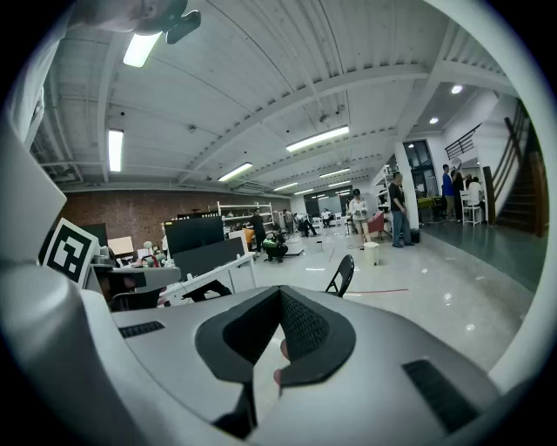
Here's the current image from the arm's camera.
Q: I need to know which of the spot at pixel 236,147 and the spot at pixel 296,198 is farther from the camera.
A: the spot at pixel 296,198
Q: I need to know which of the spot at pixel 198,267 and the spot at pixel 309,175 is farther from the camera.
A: the spot at pixel 309,175
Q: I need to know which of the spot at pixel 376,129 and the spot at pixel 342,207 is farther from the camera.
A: the spot at pixel 342,207
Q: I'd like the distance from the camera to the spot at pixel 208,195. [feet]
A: 13.6ft
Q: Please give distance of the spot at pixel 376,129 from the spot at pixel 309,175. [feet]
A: 10.0ft
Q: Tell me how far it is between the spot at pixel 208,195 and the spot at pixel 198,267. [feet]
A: 12.4ft
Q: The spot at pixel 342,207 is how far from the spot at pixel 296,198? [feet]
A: 6.7ft
